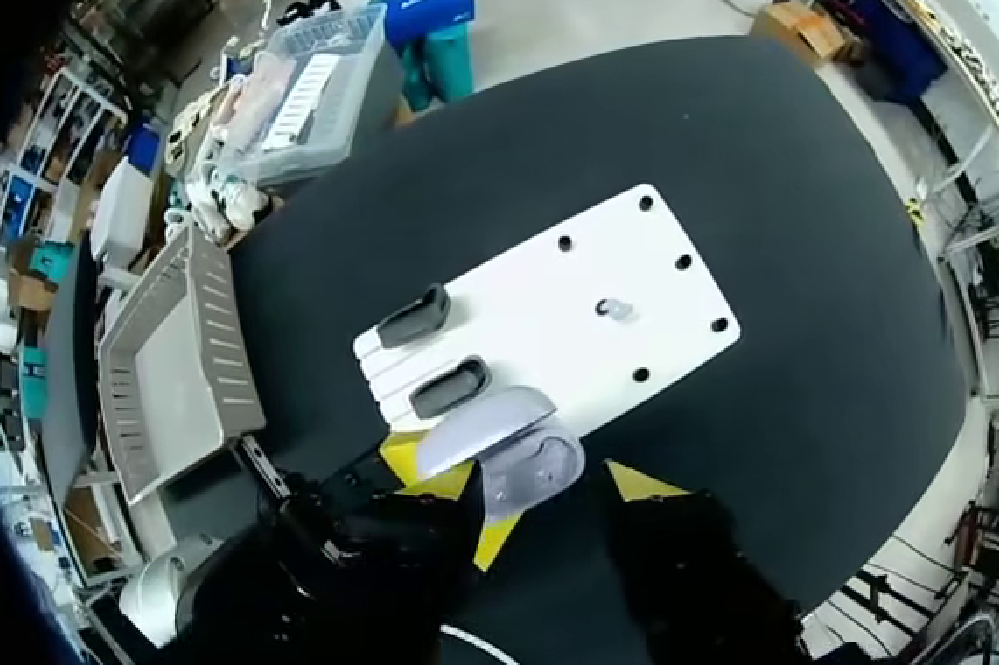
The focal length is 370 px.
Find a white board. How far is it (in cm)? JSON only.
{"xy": [523, 315], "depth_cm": 29.0}
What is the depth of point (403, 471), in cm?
11.7
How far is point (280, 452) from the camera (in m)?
0.287
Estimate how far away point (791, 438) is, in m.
0.276
